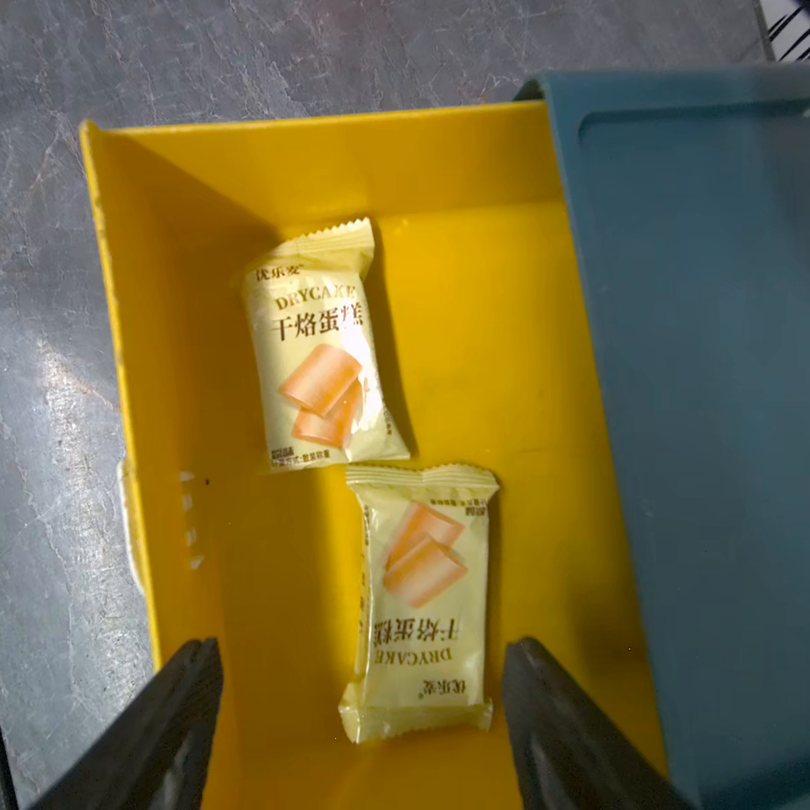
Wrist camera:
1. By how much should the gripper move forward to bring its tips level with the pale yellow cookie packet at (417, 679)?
3.8 cm.
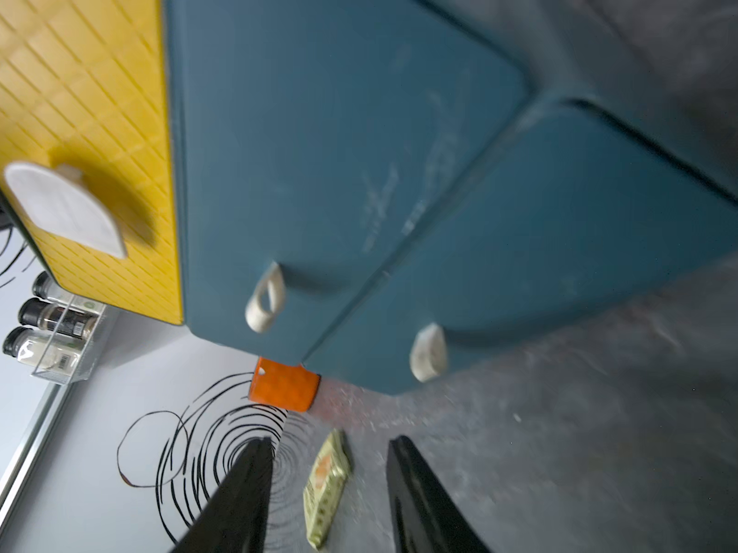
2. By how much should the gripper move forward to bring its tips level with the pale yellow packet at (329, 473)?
10.1 cm.
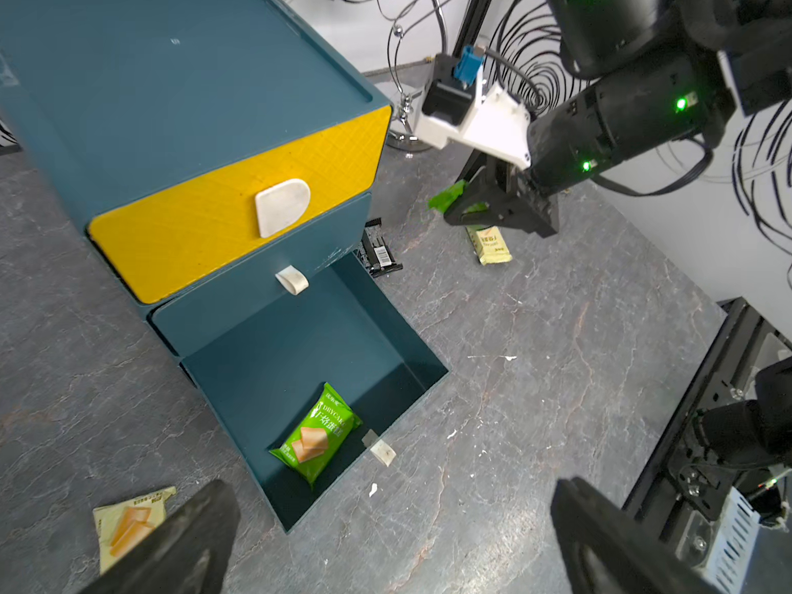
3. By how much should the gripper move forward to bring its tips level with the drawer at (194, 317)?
14.0 cm.
